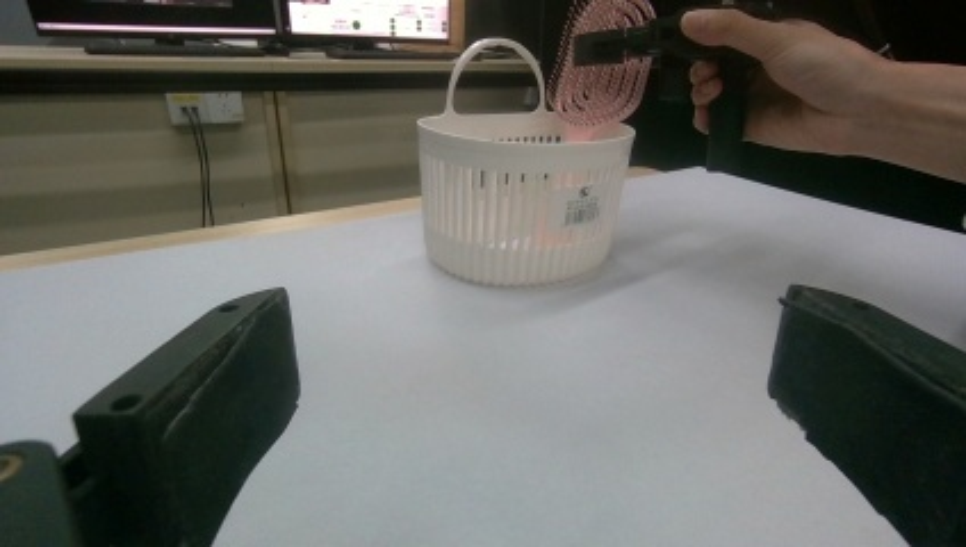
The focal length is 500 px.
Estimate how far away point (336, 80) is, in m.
1.392
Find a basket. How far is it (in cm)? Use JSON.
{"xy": [520, 188], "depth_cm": 30.5}
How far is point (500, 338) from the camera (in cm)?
28.7
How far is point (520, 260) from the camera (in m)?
0.330
